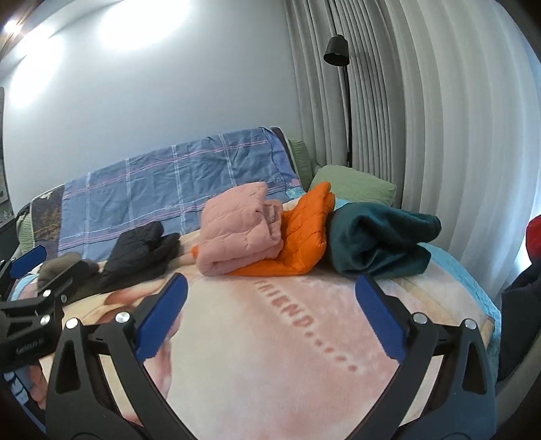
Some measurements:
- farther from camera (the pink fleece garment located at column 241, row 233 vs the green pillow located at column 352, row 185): The green pillow
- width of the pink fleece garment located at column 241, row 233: 9.1 inches
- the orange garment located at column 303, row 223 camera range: 19.0 inches
